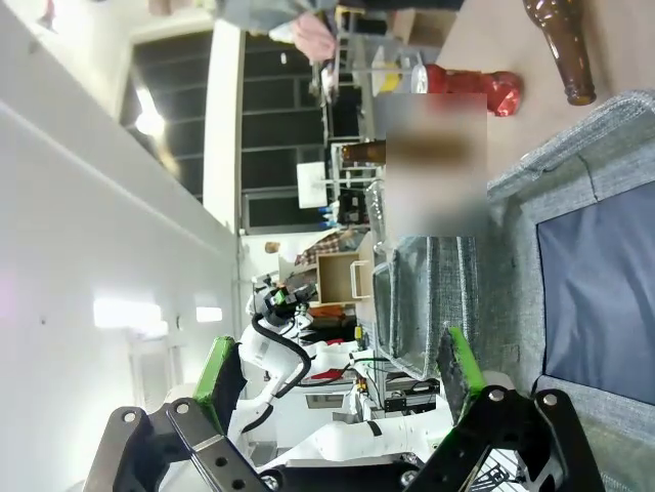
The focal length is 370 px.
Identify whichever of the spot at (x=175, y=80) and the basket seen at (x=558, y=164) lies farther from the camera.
the spot at (x=175, y=80)
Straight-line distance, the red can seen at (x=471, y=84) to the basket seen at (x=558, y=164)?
157 mm
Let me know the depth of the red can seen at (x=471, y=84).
350 mm
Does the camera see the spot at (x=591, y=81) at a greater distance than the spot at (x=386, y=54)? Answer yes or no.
no
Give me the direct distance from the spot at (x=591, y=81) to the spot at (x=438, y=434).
951 mm
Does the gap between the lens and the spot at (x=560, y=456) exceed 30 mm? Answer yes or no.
yes
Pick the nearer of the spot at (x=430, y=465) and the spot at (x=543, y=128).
the spot at (x=430, y=465)
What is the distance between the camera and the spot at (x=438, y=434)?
925 mm
